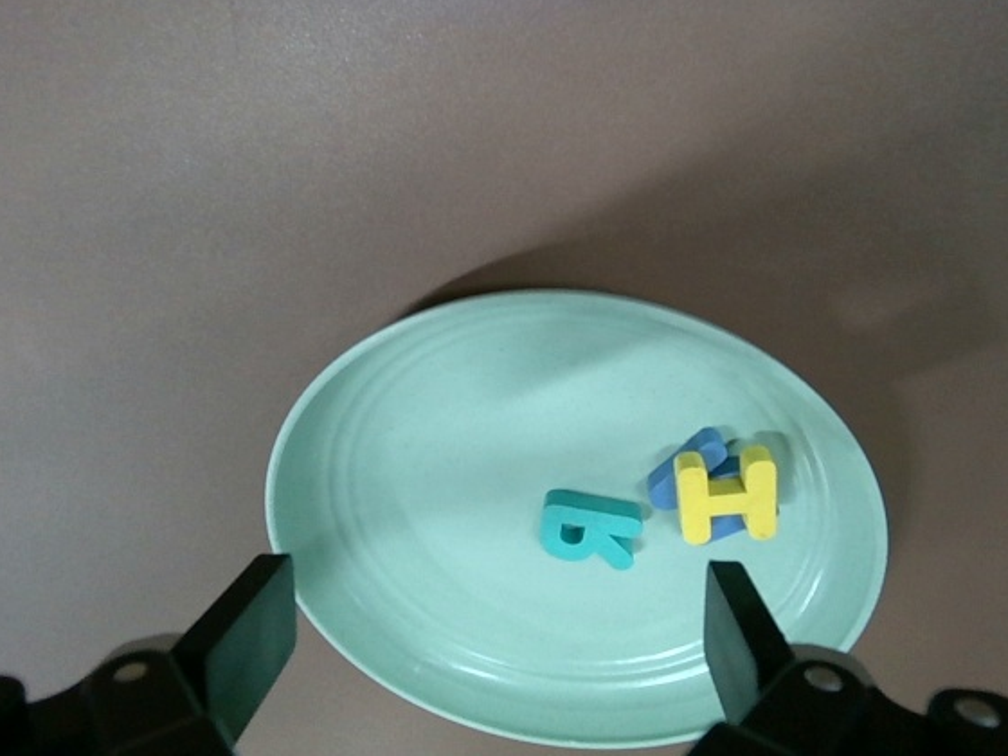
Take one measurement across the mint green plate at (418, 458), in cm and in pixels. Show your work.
Actual size ~ 19.2 cm
Edges: (269, 519), (884, 519)
Size in the image = 884 - 269 = 615 px
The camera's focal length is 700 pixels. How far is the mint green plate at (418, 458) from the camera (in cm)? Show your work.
Depth = focal length * actual size / size in the image = 700 * 19.2 / 615 = 21.9 cm
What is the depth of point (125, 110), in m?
0.199
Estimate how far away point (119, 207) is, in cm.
21.4
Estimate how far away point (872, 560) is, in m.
0.210
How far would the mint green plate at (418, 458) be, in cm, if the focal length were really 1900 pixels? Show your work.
Depth = focal length * actual size / size in the image = 1900 * 19.2 / 615 = 59.3 cm
